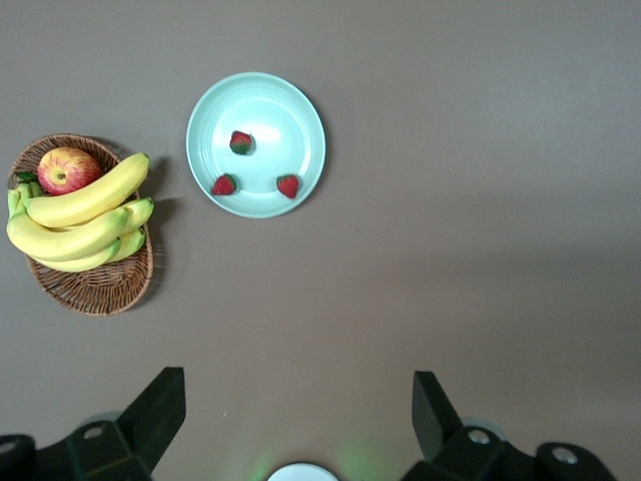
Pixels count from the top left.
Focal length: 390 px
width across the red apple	0.074 m
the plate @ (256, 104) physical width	0.197 m
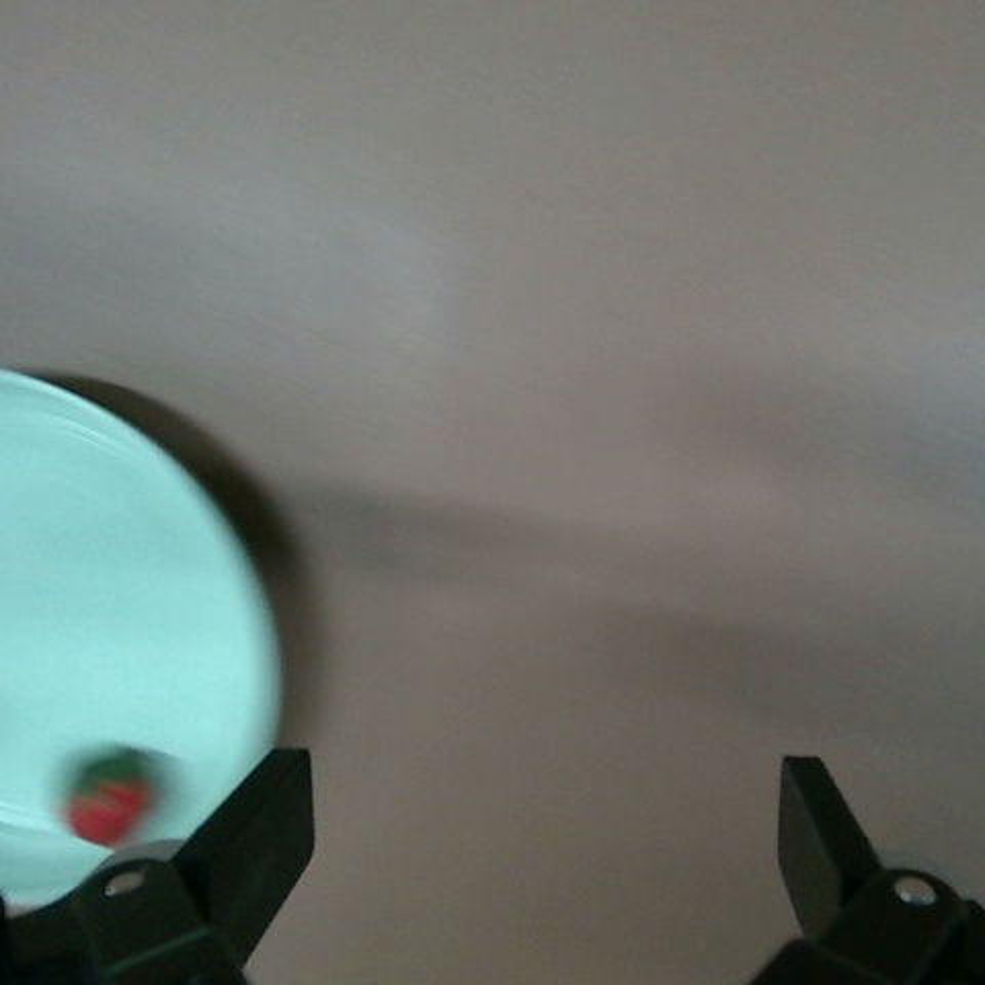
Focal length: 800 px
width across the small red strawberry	0.030 m
